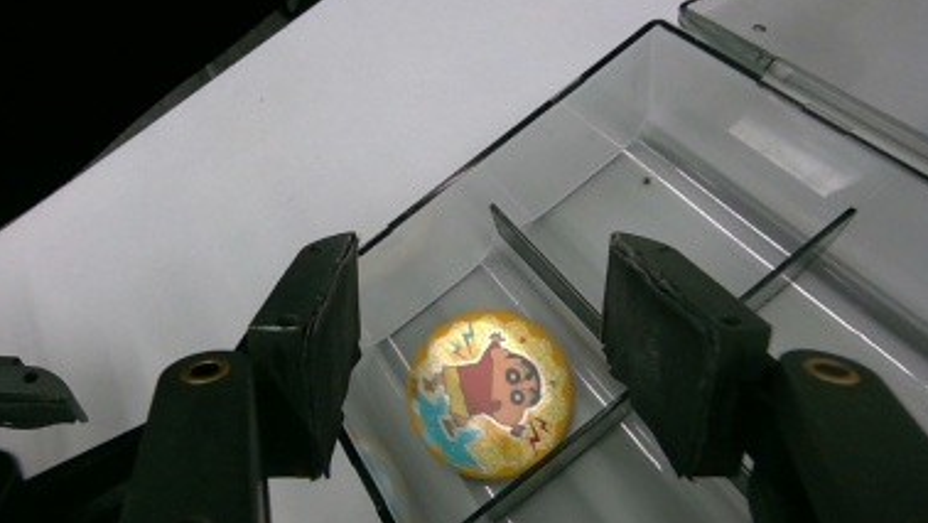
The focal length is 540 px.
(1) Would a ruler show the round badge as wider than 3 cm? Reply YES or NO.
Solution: YES.
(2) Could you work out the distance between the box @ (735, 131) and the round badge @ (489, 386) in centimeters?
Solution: Roughly 9.2 cm.
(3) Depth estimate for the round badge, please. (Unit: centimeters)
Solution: Roughly 14.1 cm.
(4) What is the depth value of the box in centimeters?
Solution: Roughly 13.6 cm.
